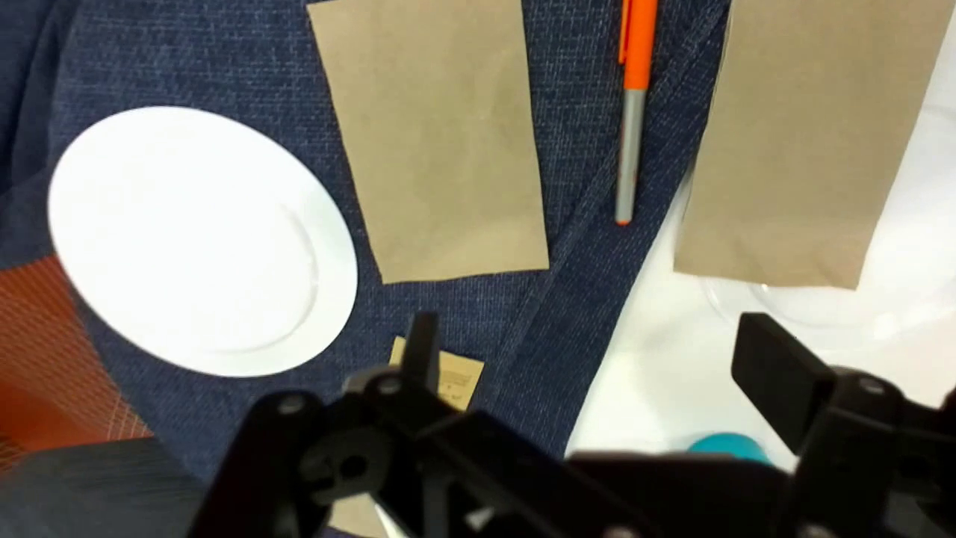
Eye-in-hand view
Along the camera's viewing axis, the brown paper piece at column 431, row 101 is 294 mm out.
